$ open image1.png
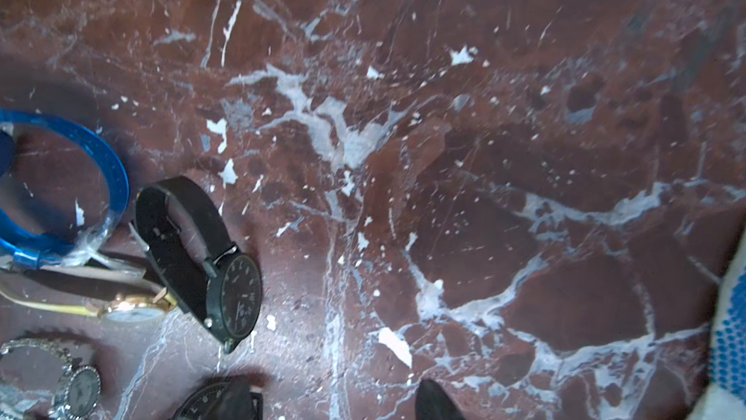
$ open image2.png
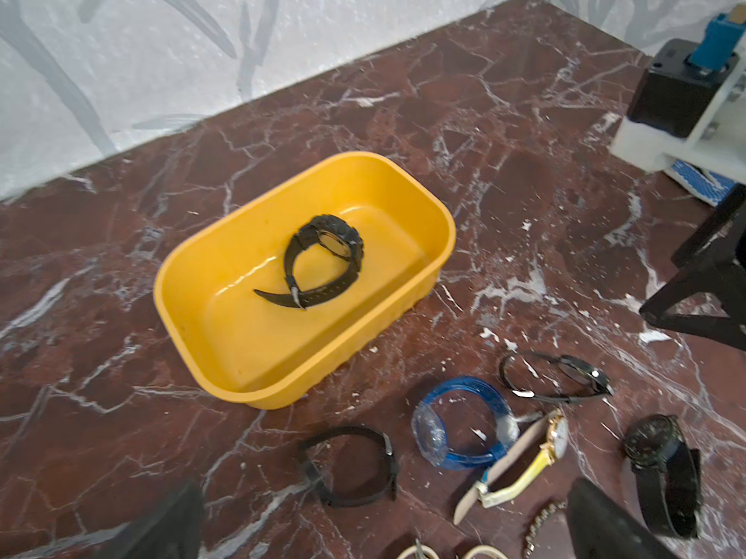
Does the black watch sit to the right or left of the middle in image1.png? Left
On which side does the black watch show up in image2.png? Right
